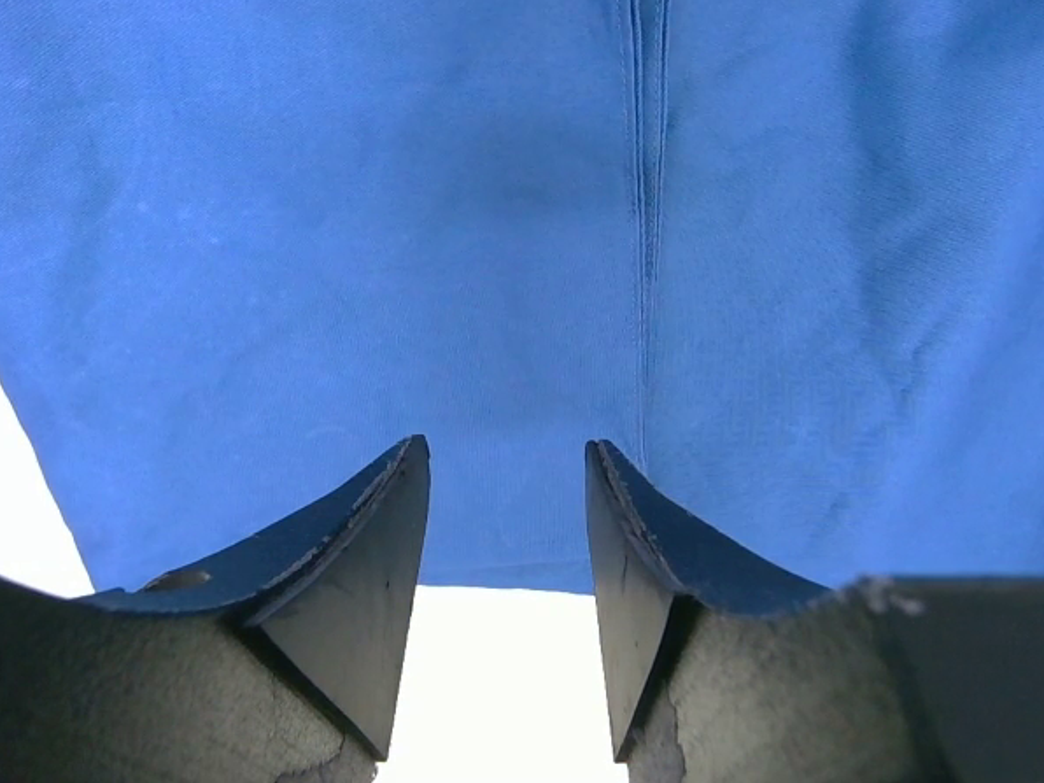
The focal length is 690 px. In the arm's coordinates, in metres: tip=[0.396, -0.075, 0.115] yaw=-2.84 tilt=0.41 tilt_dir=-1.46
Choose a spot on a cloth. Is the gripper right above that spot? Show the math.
Cloth: at (736, 214)
Going straight down, the gripper lands at: (498, 291)
Offset right in the picture ≈ 0.078 m
Offset up in the picture ≈ 0.026 m
Picture right, in the arm's axes = (cos(yaw), sin(yaw)) = (cos(-2.84), sin(-2.84)) = (-0.955, -0.297)
Picture up, in the arm's axes = (-sin(yaw), cos(yaw)) = (0.297, -0.955)
Move = offset right × picture right + offset up × picture up = 0.078 × (-0.955, -0.297) + 0.026 × (0.297, -0.955) = (-0.067, -0.048) m
Target = tip + move = (0.396, -0.075) + (-0.067, -0.048) = (0.329, -0.123) m
Distance to move = √((-0.067)² + (-0.048)²) = 0.082 m
Lined up (within 0.02 m)? 0.082 ≥ 0.02, so no
